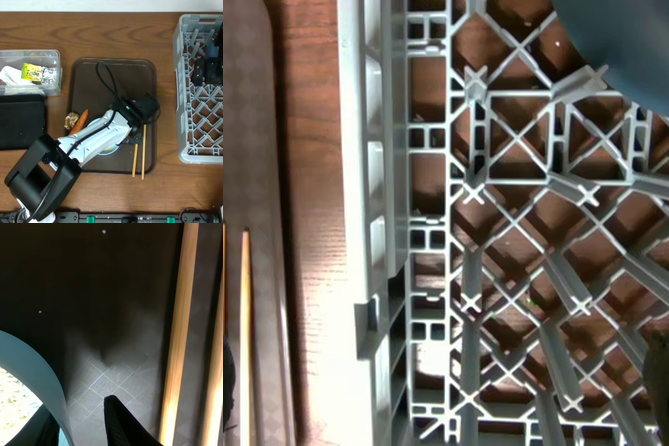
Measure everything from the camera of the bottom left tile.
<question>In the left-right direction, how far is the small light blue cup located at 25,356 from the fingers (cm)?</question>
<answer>2.6 cm left.</answer>
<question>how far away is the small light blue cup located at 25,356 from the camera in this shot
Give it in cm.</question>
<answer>9.5 cm.</answer>
